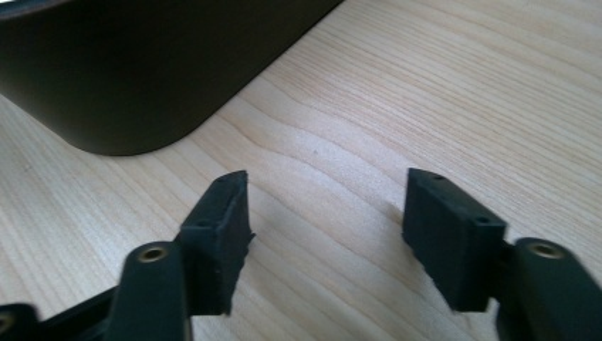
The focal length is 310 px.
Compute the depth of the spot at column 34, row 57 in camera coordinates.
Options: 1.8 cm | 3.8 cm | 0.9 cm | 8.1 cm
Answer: 8.1 cm
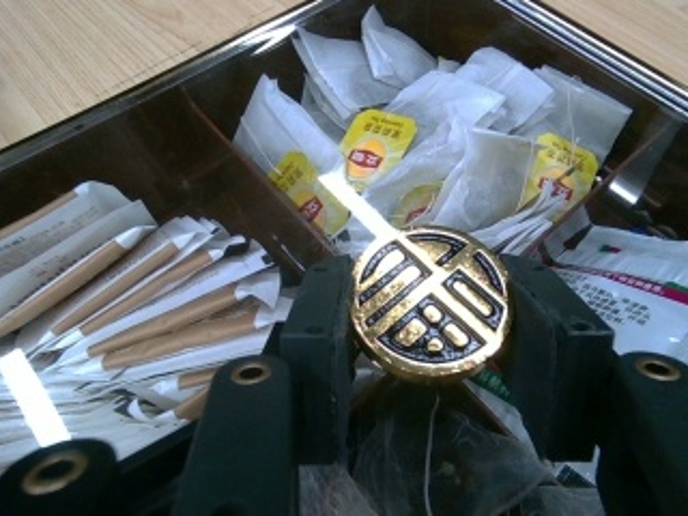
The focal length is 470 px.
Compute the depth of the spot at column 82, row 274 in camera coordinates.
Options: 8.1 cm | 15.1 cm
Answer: 15.1 cm
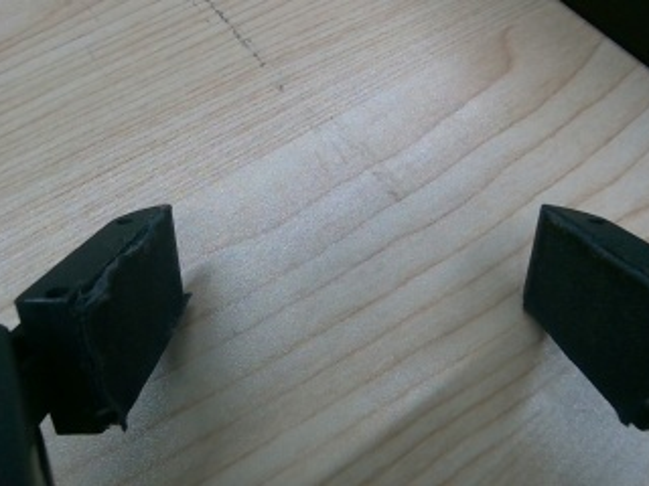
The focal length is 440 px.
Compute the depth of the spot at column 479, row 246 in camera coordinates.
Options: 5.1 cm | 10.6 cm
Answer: 10.6 cm
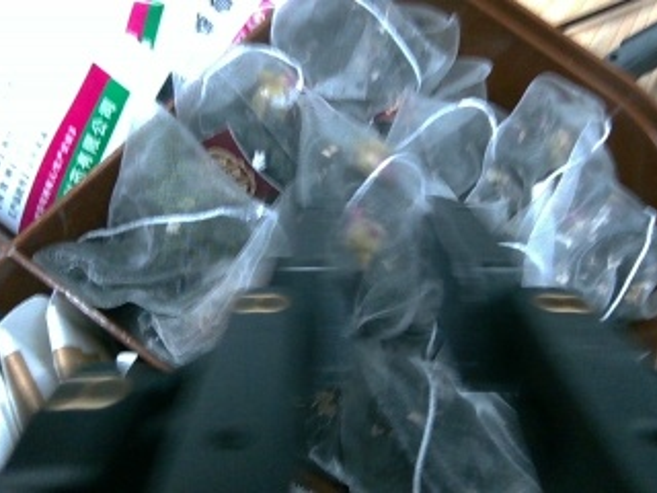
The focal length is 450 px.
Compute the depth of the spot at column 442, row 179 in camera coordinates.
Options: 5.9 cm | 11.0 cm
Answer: 11.0 cm
